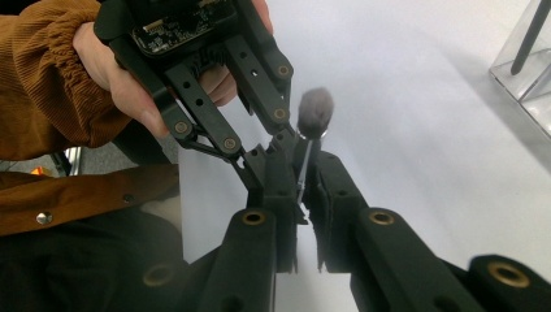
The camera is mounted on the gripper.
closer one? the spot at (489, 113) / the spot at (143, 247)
the spot at (489, 113)
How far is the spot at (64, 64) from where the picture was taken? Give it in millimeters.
201 mm
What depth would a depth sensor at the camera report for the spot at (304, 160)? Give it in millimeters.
89 mm
